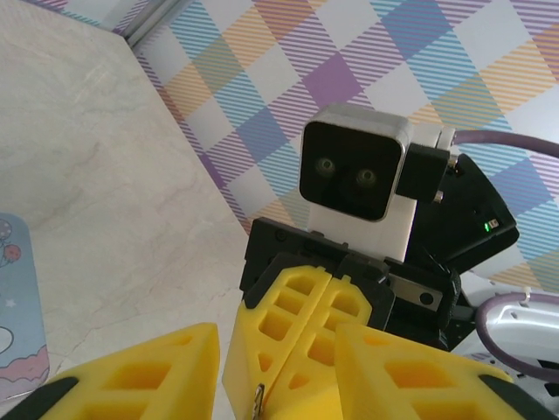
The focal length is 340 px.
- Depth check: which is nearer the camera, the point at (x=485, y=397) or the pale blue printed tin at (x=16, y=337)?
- the point at (x=485, y=397)
